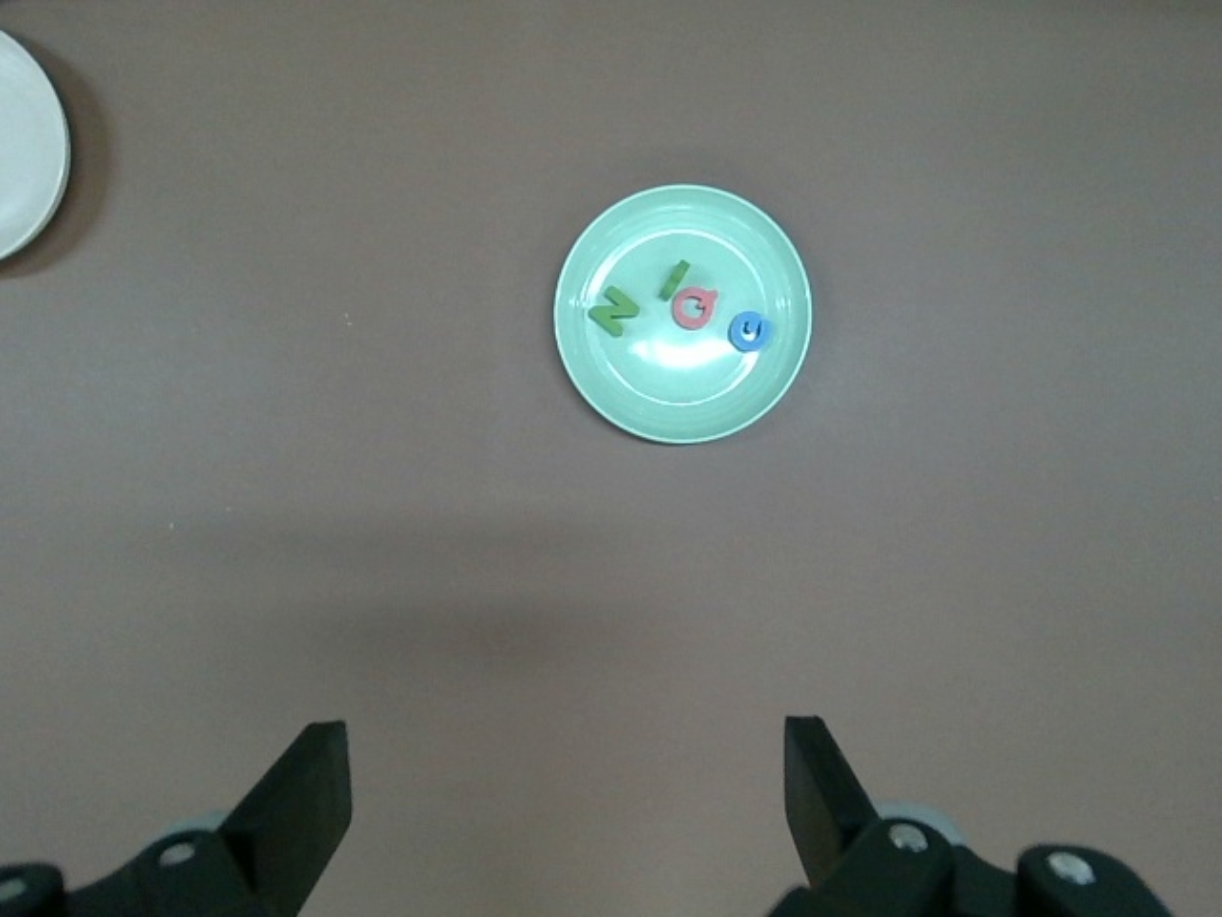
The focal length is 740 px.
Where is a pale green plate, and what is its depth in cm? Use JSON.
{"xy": [669, 398], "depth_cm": 58.7}
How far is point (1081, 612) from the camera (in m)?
0.592
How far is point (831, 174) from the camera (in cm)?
58.3
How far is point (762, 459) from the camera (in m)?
0.594
